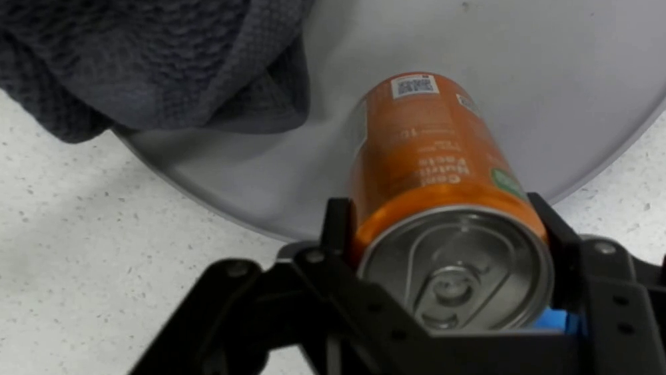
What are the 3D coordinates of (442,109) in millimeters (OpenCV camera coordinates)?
(39, -27, 169)

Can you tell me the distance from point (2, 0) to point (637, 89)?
0.223 metres

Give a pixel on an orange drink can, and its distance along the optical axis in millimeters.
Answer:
[428, 148], 148 millimeters

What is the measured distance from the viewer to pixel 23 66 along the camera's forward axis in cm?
14.9

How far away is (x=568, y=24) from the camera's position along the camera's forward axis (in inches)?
7.56

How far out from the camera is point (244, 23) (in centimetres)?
14.4

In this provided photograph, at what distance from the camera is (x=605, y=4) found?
0.613ft

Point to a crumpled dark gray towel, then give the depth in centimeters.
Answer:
[133,35], 14.9 centimeters

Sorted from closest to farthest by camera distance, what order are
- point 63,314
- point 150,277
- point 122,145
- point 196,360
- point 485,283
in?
point 196,360 < point 485,283 < point 122,145 < point 150,277 < point 63,314

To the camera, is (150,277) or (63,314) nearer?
(150,277)

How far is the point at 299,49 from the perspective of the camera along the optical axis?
7.54 inches

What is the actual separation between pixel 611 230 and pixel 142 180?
0.239 meters

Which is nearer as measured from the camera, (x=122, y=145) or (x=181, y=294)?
(x=122, y=145)

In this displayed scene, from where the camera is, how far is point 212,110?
154 millimetres

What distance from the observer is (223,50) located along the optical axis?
15.7 centimetres

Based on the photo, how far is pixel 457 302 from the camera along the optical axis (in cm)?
14.9

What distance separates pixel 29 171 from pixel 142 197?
59 millimetres

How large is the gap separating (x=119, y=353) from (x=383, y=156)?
0.818 feet

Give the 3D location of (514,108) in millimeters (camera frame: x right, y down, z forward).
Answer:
(79, -35, 210)
